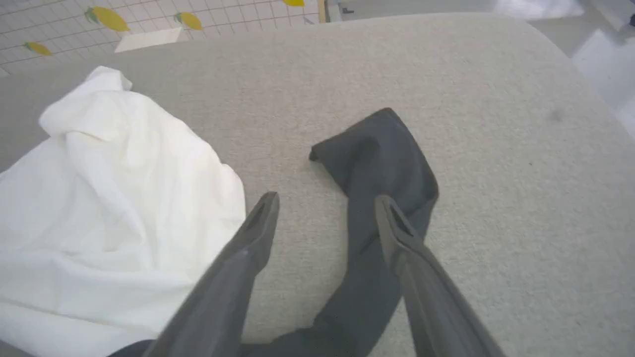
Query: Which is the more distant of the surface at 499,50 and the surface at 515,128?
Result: The surface at 499,50
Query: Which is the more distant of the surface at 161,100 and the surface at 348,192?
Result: The surface at 161,100
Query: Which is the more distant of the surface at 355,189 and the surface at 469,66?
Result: The surface at 469,66
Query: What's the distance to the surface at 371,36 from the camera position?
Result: 0.315m
